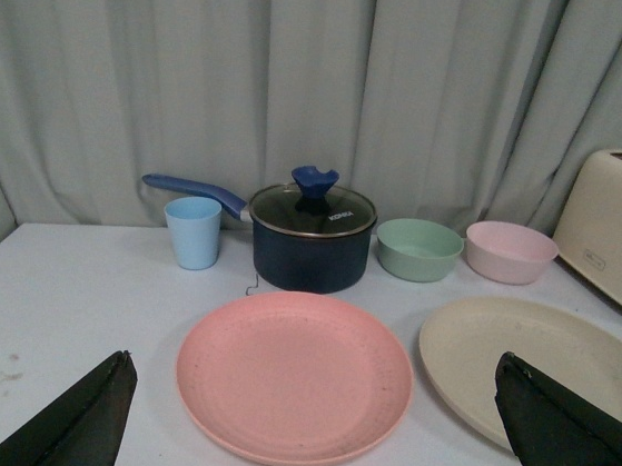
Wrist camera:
Would swinging the camera left bring the beige plate at x=464, y=338 closer to the middle of the image? -> no
To centre the beige plate at x=464, y=338 in a zoomed-in view, which direction should the image itself be dragged, right or left? -> left
